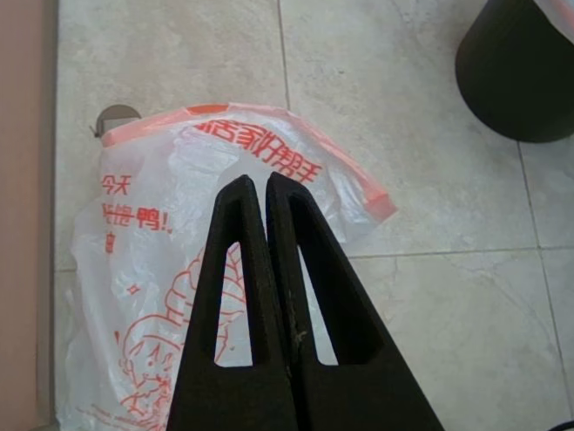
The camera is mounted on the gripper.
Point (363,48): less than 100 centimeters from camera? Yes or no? Yes
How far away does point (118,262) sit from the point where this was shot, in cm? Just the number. 47
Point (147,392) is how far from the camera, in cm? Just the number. 46
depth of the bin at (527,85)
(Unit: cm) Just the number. 70
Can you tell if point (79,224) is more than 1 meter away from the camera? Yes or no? No
